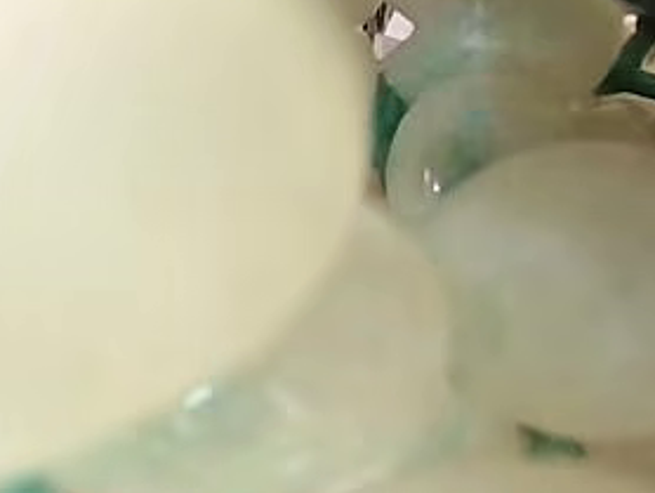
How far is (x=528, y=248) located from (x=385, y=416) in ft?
0.07

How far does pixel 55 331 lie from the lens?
0.08 metres

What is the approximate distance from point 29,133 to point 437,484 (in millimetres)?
56

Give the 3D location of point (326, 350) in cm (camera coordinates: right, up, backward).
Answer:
(0.0, -1.1, -7.7)

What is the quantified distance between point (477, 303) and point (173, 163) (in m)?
0.04

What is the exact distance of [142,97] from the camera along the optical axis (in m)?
0.08

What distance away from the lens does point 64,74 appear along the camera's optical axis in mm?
80

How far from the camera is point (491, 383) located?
0.237 feet

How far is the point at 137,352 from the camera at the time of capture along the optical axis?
3.14 inches

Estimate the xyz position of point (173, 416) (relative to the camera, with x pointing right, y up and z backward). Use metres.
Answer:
(-0.016, -0.018, -0.078)

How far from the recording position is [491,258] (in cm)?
7.0

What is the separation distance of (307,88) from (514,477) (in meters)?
0.05

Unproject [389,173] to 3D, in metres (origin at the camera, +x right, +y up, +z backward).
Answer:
(0.007, 0.008, -0.082)

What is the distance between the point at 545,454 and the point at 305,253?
0.105 ft

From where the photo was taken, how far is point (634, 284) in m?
0.07

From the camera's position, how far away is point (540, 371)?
0.07 metres

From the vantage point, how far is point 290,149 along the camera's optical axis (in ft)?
0.28

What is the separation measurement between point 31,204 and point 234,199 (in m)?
0.02
